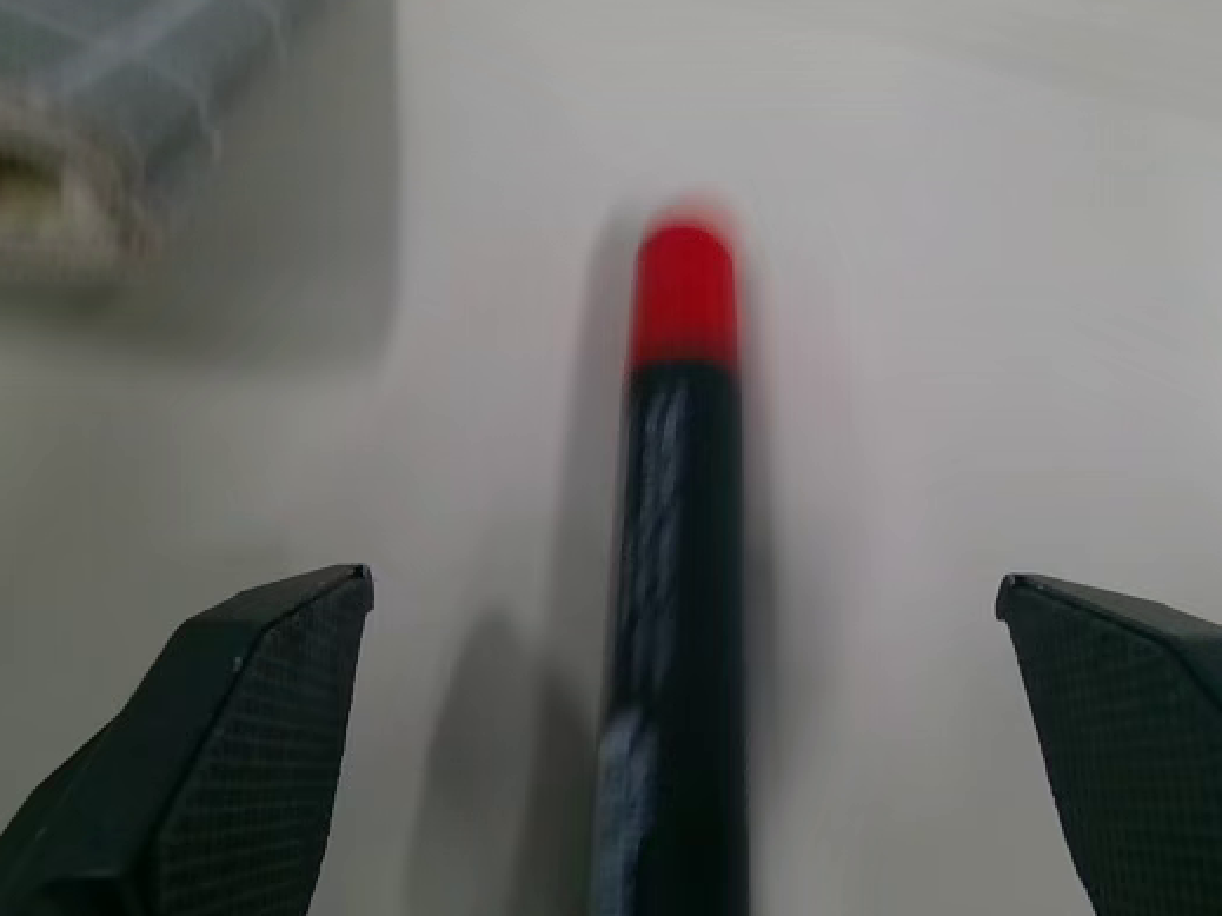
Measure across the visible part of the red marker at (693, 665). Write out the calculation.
Real size ≈ 1.8 cm
Edge pixels: (608, 665), (745, 665)
Size in pixels = 745 - 608 = 137 px
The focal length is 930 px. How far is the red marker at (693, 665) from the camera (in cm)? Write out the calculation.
Distance from the camera = focal length * real size / size in pixels = 930 * 1.8 / 137 = 12.2 cm
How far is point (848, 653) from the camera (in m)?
0.133
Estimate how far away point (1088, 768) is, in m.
0.084
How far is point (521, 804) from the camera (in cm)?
12.1
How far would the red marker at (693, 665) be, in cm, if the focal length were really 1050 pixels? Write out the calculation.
Distance from the camera = focal length * real size / size in pixels = 1050 * 1.8 / 137 = 13.8 cm
